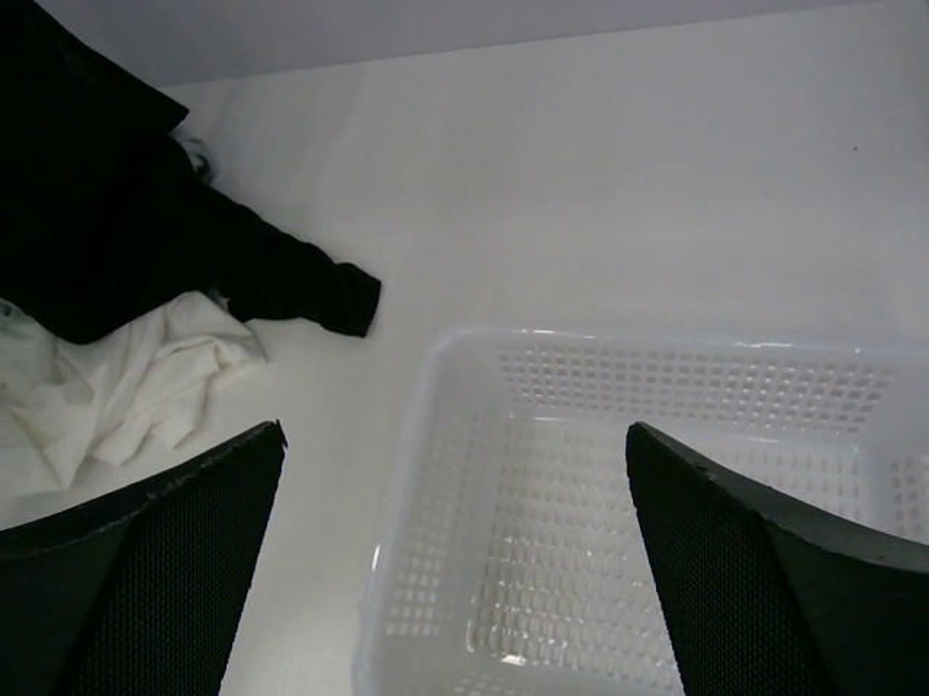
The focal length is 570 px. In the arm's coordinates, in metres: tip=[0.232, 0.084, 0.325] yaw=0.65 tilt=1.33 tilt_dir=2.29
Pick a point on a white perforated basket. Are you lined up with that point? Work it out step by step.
White perforated basket: pixel (511, 587)
Spot straight below the gripper: (567, 558)
Error right in the image ≈ -0.044 m
Error up in the image ≈ -0.021 m
Image right, in the arm's axes = (cos(yaw), sin(yaw)) = (cos(0.65), sin(0.65)) = (0.796, 0.605)
Image up, in the arm's axes = (-sin(yaw), cos(yaw)) = (-0.605, 0.796)
Move = error right × image right + error up × image up = -0.044 × (0.796, 0.605) + (-0.021) × (-0.605, 0.796) = (-0.022, -0.043) m
New position = tip + move = (0.232, 0.084) + (-0.022, -0.043) = (0.210, 0.041) m
Length of the move = √((-0.022)² + (-0.043)²) = 0.048 m
Lined up (within 0.02 m)? 0.048 ≥ 0.02, so no
